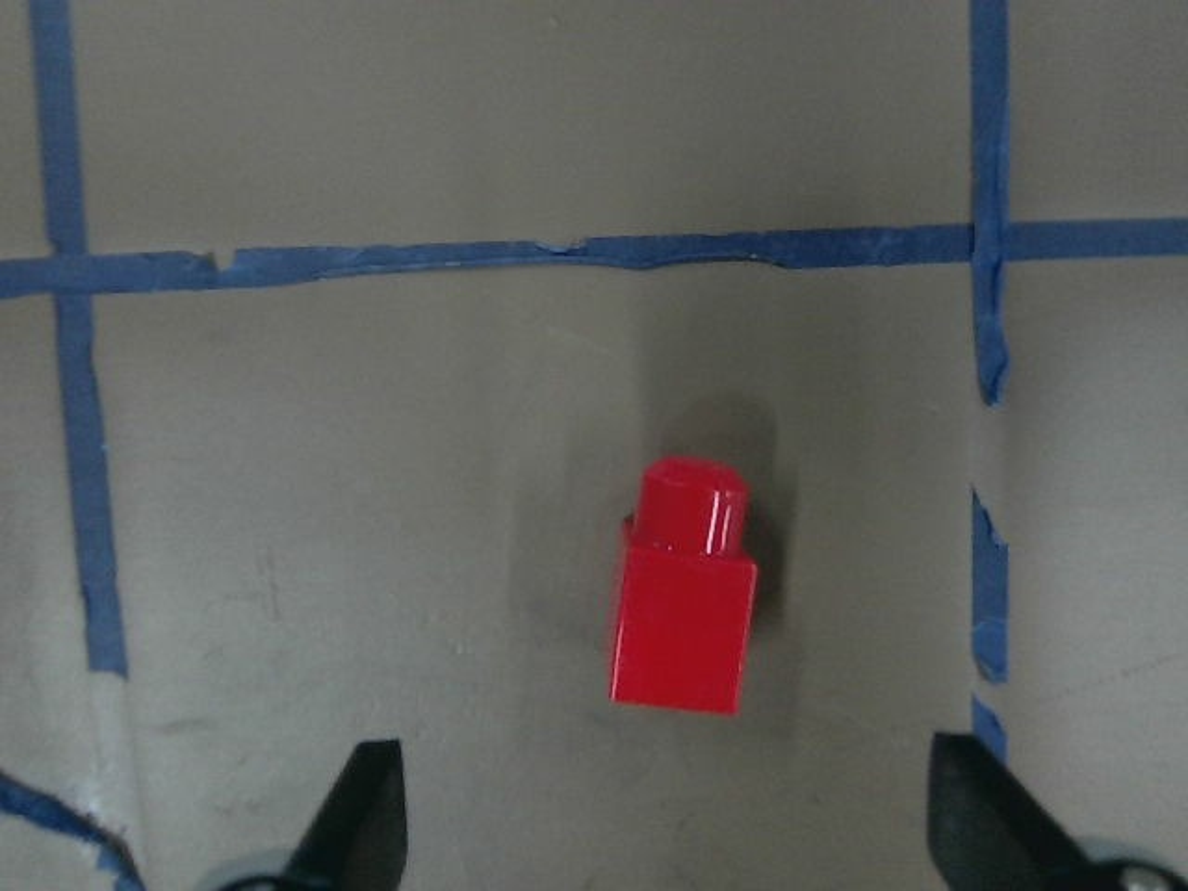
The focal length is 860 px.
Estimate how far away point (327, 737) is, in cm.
23.4
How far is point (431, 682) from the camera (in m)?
0.234
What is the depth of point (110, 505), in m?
0.225
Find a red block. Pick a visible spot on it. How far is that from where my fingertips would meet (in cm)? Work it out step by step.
Where the fingertips would meet: pixel (661, 756), depth ≈ 16.0 cm
Red block: pixel (687, 593), depth ≈ 20.1 cm
Ahead = object depth − fingertip depth = 20.1 − 16.0 = 4.1 cm
Right of the fingertips ≈ 0.9 cm
Down from the fingertips ≈ -2.3 cm
Distance = √(ahead² + right² + down²) = √(4.1² + 0.9² + (-2.3)²) = 4.8 cm
